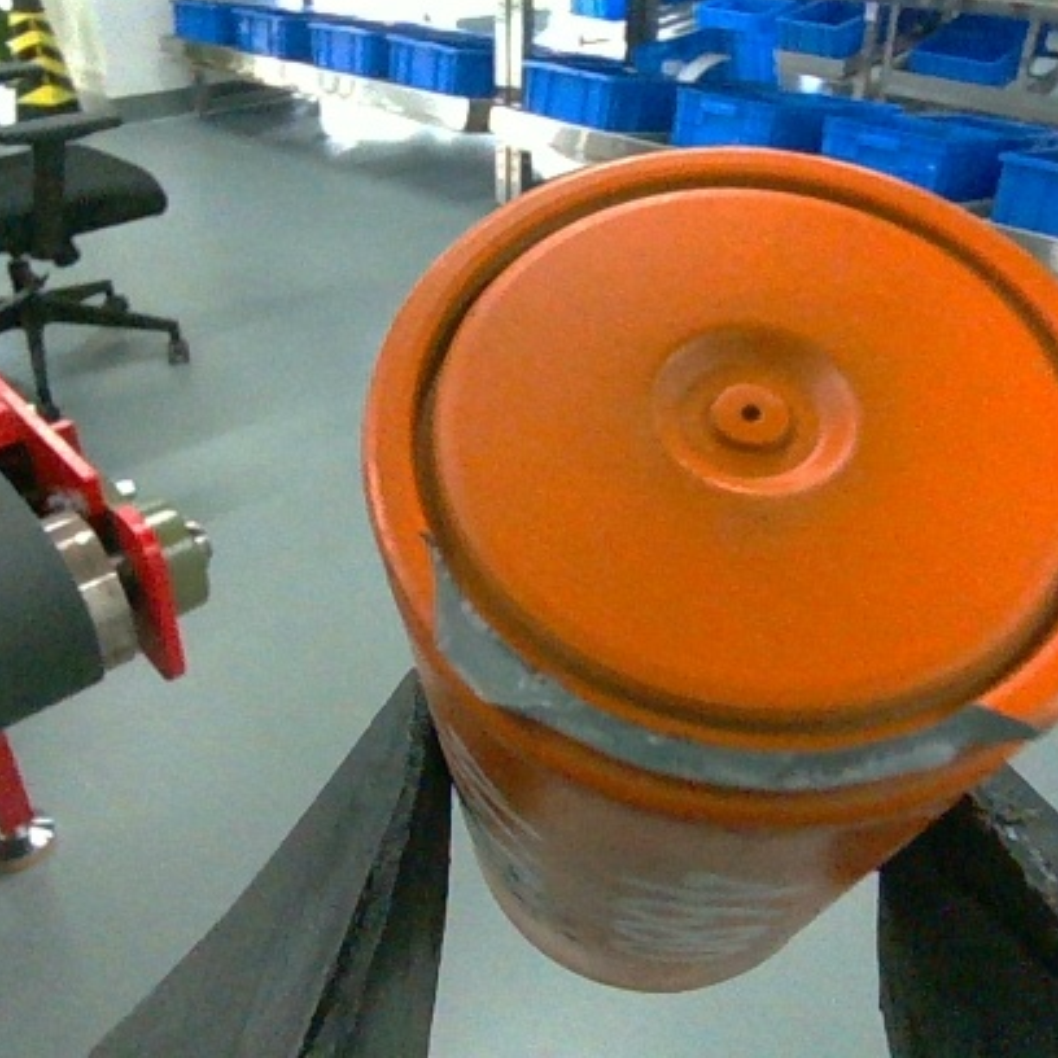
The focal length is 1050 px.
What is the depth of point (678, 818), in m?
0.06
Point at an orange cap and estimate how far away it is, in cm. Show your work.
Pixel: (755, 543)
Endpoints: (477, 223), (951, 804)
Span in pixels = √((951 - 477)² + (804 - 223)²) = 750 px
True span ≈ 4.5 cm
Distance = focal length · true span / span in pixels = 1050 · 4.5 / 750 = 6.3 cm
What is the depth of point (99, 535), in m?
0.53
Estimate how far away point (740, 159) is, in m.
0.07
